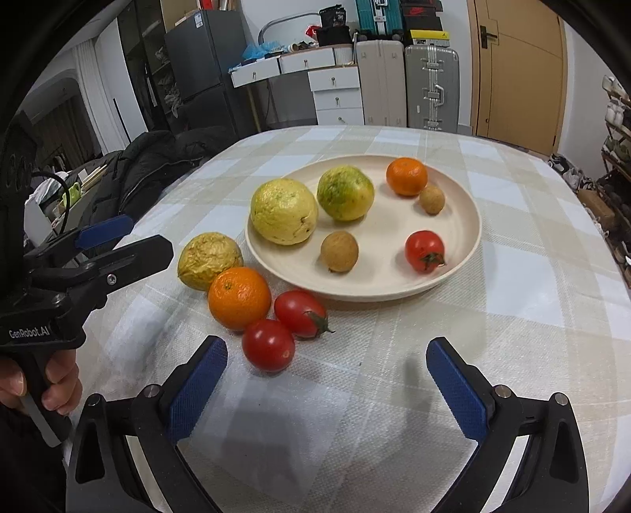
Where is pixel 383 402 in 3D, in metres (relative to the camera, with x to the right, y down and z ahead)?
(0.031, 0.070, 0.115)

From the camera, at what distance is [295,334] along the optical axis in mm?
136

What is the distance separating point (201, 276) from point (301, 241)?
0.082 m

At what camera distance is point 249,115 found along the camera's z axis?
2222 mm

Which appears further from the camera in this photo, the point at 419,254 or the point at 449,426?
the point at 419,254

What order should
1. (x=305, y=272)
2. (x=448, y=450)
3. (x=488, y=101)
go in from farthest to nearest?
(x=488, y=101) > (x=305, y=272) > (x=448, y=450)

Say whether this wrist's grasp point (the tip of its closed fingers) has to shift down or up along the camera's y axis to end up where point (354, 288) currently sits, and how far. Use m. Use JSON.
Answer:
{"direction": "up", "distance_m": 0.025}

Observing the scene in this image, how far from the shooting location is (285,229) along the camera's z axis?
17.4 cm

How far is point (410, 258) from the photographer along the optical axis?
15.8 centimetres

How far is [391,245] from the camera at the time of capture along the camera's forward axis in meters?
0.188

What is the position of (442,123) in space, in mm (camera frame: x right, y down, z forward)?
(947, -1220, 1542)

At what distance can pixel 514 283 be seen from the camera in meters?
0.149

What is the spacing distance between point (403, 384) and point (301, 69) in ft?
7.373

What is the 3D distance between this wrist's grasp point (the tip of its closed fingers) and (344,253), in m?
0.060

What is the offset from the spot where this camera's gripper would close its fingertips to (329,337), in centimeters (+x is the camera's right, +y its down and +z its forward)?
(0.1, 0.4, 1.7)

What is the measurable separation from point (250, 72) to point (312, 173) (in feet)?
7.515

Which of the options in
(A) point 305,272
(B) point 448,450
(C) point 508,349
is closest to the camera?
(B) point 448,450

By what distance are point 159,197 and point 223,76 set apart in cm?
213.0

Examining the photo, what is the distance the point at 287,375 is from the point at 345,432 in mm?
48

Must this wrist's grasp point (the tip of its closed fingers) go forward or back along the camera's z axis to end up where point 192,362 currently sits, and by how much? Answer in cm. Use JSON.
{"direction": "back", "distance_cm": 4.9}

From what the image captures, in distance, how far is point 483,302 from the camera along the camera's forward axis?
14.4cm

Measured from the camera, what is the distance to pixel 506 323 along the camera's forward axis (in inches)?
5.09

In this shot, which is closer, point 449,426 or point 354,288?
point 449,426

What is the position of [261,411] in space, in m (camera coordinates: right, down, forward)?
(-0.037, 0.080, 0.119)

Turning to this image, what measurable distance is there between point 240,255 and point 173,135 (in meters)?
0.831

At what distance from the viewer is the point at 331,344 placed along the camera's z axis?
0.143 metres

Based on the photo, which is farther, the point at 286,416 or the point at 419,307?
the point at 419,307
